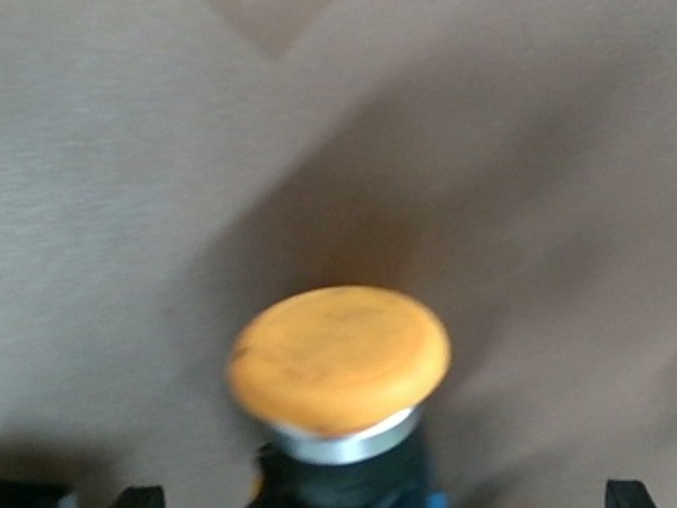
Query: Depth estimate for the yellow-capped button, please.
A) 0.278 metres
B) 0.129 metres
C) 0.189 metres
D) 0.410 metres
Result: B) 0.129 metres
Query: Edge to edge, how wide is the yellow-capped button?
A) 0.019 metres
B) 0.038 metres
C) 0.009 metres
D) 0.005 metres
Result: B) 0.038 metres
